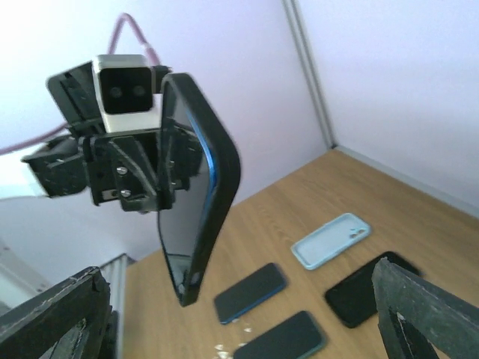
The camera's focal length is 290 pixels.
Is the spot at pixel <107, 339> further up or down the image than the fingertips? The spot at pixel <107, 339> is further down in the image.
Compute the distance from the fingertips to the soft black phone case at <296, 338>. Close to 435 mm.
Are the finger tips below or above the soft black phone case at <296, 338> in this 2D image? The finger tips appear above the soft black phone case at <296, 338> in the 2D image.
